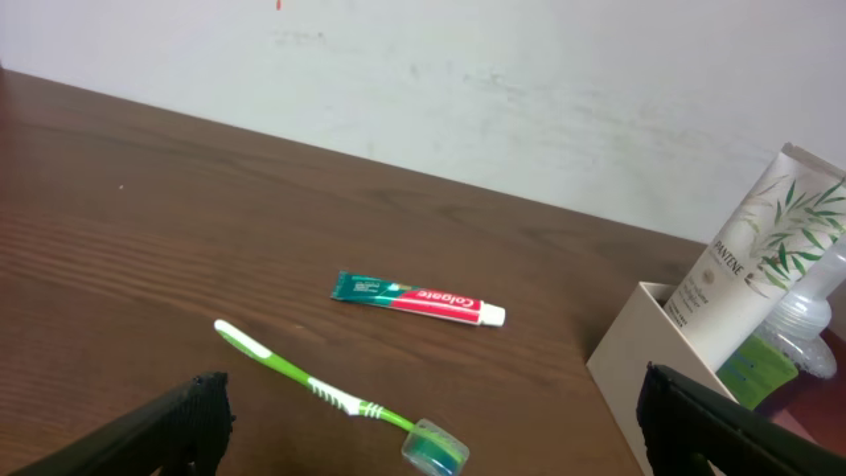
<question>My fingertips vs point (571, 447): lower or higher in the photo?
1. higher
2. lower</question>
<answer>1</answer>
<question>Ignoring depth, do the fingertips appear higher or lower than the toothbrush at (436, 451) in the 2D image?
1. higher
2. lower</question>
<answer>1</answer>
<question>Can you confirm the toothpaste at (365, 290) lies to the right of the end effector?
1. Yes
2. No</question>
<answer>2</answer>
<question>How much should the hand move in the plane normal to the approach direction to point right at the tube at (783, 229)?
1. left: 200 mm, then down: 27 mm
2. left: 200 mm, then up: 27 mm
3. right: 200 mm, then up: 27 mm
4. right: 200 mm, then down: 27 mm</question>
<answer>4</answer>
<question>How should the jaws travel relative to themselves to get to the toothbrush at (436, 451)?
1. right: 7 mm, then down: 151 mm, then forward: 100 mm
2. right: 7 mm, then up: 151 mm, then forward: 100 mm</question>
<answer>1</answer>
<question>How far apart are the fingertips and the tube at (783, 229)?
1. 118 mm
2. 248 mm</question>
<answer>2</answer>
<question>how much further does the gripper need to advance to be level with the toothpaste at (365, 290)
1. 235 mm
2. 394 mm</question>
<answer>1</answer>
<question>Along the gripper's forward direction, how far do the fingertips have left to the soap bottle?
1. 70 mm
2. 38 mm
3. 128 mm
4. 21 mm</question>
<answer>3</answer>
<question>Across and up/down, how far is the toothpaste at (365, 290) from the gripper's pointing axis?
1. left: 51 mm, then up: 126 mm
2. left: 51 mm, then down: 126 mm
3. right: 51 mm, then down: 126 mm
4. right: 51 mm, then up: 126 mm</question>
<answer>2</answer>
